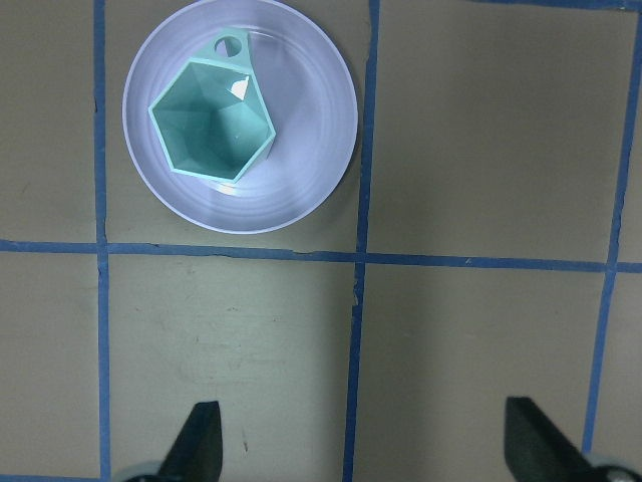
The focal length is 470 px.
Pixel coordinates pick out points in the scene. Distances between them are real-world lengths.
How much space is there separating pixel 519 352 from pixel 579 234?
0.419 feet

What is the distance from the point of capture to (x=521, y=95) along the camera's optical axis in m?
0.424

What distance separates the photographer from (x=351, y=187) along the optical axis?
0.432m

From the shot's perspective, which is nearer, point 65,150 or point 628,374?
point 65,150

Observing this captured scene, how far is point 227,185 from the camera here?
0.424 meters

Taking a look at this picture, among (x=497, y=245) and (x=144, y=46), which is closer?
(x=144, y=46)

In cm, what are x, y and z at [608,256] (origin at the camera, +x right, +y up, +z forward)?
(27.3, -1.3, 44.5)

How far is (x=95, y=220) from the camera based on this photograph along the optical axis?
17.01 inches

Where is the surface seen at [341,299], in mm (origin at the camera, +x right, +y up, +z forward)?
(17, -54, 446)

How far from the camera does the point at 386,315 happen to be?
0.449m

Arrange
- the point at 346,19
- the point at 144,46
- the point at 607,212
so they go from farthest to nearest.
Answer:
the point at 607,212
the point at 346,19
the point at 144,46

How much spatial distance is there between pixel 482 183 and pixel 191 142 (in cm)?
26.3

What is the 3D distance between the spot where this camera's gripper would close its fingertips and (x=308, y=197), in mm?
279

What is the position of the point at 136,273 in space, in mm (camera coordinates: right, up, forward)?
(-176, -29, 439)

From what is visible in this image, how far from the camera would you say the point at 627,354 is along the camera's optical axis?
460mm

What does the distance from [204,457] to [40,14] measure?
43.8 cm

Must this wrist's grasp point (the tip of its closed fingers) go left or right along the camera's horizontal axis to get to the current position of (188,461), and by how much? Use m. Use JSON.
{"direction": "left", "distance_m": 0.046}

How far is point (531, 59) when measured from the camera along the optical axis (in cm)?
42.1

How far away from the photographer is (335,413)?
1.511 ft

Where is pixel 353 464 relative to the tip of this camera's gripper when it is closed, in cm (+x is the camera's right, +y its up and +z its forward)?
(1.8, -16.5, 30.8)

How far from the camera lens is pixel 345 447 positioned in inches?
18.32

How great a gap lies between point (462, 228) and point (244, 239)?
0.677 ft

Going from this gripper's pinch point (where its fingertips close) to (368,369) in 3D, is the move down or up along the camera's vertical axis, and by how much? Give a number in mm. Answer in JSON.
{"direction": "down", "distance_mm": 66}

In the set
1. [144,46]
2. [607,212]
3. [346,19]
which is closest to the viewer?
[144,46]

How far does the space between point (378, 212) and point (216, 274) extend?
0.539 ft

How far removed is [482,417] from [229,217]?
316 mm
